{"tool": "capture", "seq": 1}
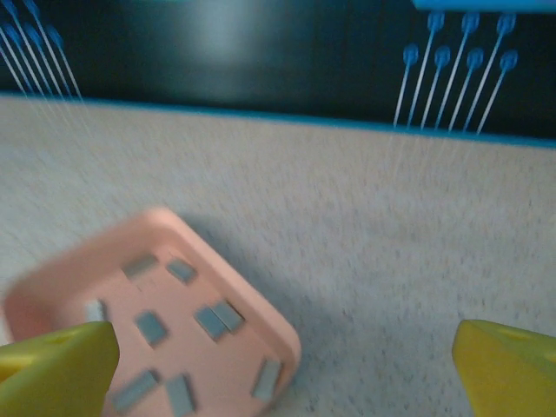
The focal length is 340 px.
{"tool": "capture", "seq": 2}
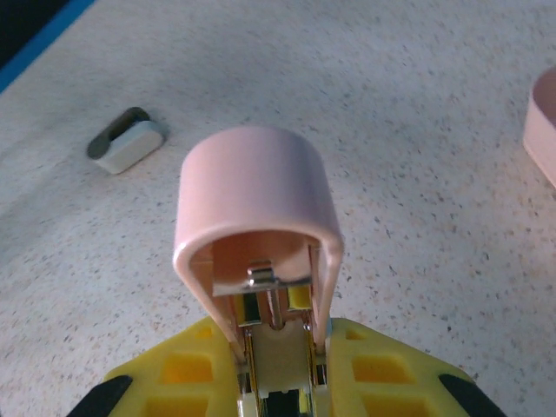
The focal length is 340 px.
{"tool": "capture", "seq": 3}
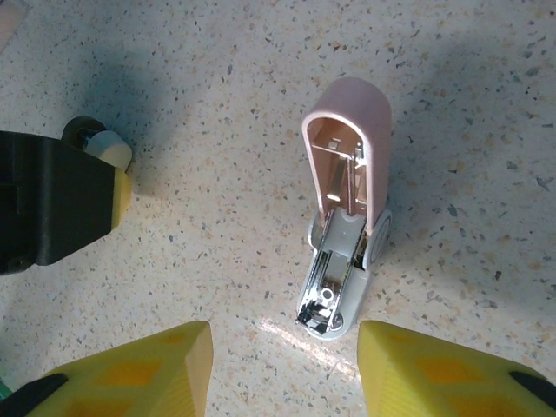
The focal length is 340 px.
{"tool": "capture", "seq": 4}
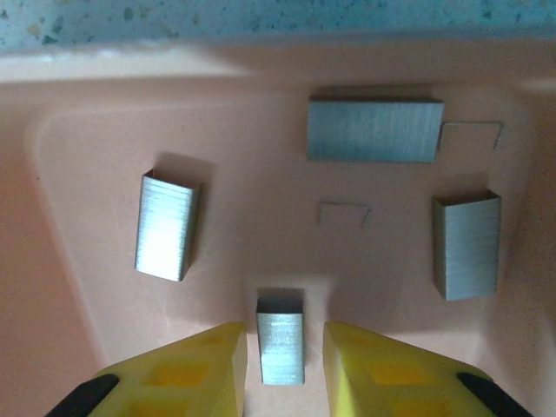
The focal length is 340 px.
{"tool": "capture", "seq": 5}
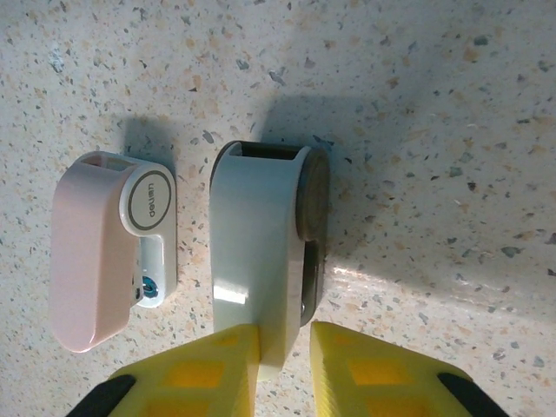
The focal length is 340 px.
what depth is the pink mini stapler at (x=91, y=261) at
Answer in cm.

10.5 cm

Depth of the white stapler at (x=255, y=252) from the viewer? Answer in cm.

8.4 cm

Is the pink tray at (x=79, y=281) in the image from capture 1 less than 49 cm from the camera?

yes

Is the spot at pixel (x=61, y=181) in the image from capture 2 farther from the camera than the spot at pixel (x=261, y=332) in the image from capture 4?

yes

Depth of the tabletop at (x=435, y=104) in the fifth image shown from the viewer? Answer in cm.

8.7 cm

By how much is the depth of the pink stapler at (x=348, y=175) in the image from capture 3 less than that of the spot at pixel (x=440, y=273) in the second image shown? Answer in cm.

7.3 cm

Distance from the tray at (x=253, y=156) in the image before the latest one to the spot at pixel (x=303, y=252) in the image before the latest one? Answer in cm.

2.7 cm

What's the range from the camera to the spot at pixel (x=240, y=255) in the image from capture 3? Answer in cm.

18.5 cm

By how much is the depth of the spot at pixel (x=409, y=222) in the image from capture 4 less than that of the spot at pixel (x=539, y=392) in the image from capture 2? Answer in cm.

7.7 cm

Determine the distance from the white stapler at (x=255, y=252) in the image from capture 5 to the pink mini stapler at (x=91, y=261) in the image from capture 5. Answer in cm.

5.7 cm

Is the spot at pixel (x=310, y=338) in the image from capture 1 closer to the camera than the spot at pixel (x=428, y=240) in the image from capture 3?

no

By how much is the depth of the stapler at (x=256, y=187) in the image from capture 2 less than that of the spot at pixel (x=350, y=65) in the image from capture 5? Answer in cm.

3.5 cm

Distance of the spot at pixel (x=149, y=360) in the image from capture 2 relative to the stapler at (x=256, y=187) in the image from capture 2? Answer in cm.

4.2 cm

